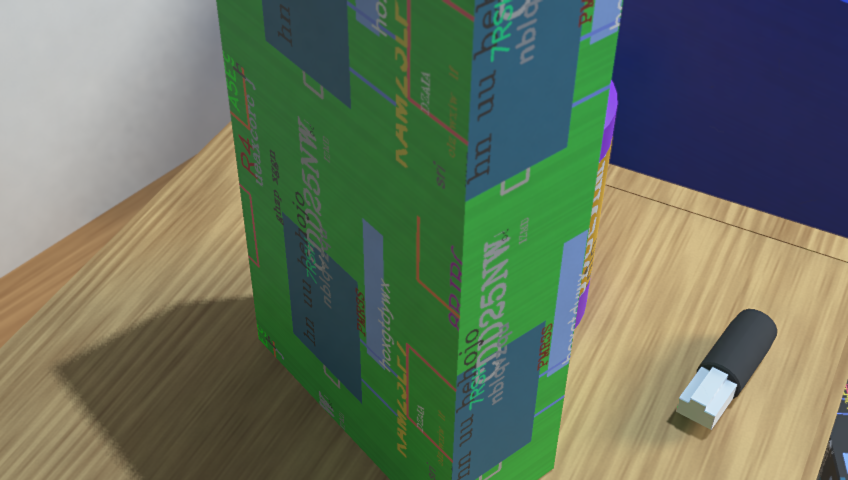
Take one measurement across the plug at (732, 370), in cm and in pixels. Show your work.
Real size ~ 1.4 cm
Endpoints: (708, 354), (747, 380)
Size in pixels = sqrt((747 - 708)**2 + (380 - 354)**2) = 47 px
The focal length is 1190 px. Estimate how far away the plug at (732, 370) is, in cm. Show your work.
Distance = focal length * real size / size in pixels = 1190 * 1.4 / 47 = 35.4 cm
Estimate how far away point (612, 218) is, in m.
0.42
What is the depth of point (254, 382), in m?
0.36
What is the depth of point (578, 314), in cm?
37.9
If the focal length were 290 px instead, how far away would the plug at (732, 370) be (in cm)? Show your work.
Distance = focal length * real size / size in pixels = 290 * 1.4 / 47 = 8.6 cm
